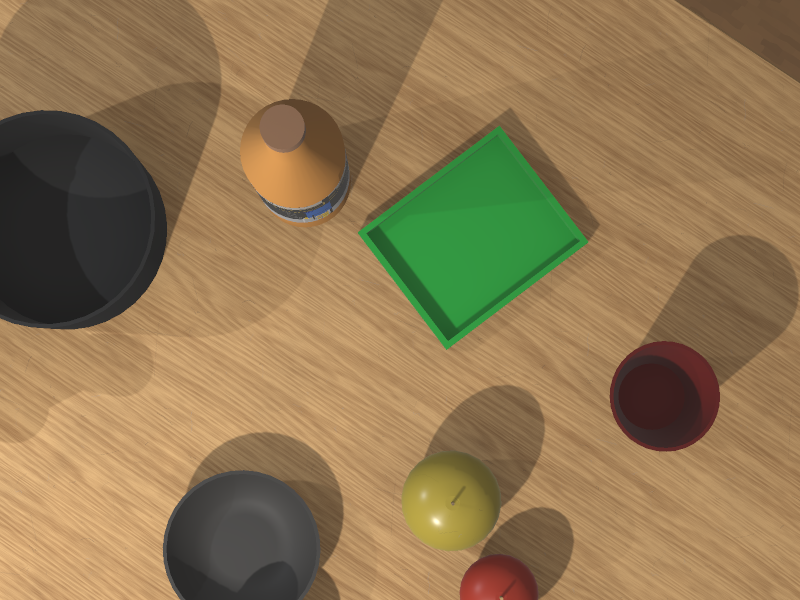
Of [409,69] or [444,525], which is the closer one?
[444,525]

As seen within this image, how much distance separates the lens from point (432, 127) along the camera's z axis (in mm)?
1512

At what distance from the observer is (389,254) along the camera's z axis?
1503 millimetres

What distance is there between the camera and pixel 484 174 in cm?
150.7

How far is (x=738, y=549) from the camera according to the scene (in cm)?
149.3

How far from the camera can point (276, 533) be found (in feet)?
4.886

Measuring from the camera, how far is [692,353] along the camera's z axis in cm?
142.4

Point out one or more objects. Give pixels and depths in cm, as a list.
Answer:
- bottle (296, 162): 127.3 cm
- tray (473, 237): 150.4 cm

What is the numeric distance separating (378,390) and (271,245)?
149 millimetres

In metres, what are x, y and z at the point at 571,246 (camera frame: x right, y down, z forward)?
(0.142, -0.044, 1.504)

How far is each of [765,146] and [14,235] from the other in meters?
0.627

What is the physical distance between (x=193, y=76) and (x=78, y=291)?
7.97 inches

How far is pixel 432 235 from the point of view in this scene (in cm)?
150.4

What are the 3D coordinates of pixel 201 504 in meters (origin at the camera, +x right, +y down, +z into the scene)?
(-0.161, 0.166, 1.480)

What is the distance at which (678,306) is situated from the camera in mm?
1504

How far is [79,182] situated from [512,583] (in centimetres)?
48.3
